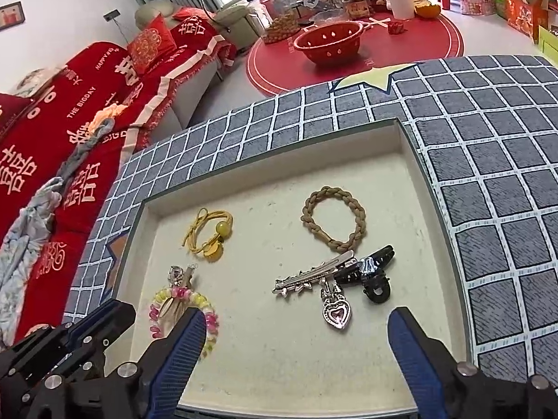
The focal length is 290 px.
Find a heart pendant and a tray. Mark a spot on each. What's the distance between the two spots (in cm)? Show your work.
Heart pendant: pixel (338, 311), depth ~ 18.1 cm
Tray: pixel (276, 363), depth ~ 18.1 cm
Gap across the image ~ 5.6 cm
Depth gap = 18.1 - 18.1 = 0.0 cm
Distance = sqrt(gap across the image**2 + depth gap**2) = sqrt(5.6**2 + 0.0**2) = 5.6 cm
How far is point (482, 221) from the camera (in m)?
0.175
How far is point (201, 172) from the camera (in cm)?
33.8
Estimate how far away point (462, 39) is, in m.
0.503
